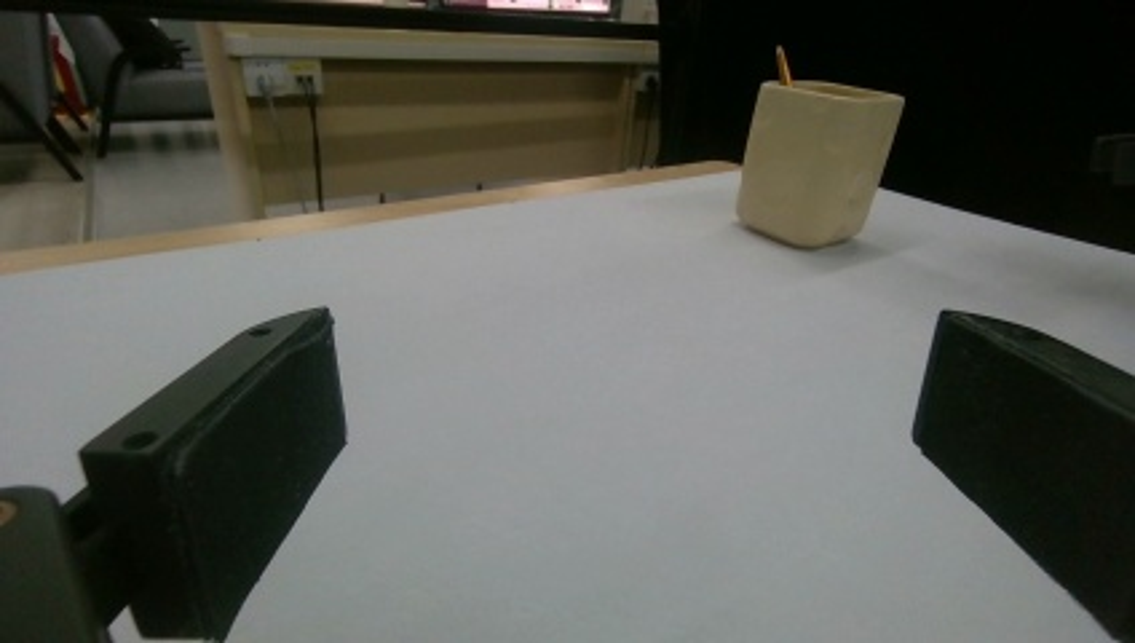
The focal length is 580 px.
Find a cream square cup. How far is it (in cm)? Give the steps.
Position in the image: (825, 124)
Edges: (748, 151), (880, 177)
Size in pixels = √((880 − 748)² + (177 − 151)²) = 135 px
Actual size ≈ 9.7 cm
Distance = focal length × actual size ÷ size in pixels = 580 × 9.7 ÷ 135 = 41.7 cm
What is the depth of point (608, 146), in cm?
196.6
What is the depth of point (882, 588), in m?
0.184
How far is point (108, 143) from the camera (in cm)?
312.0
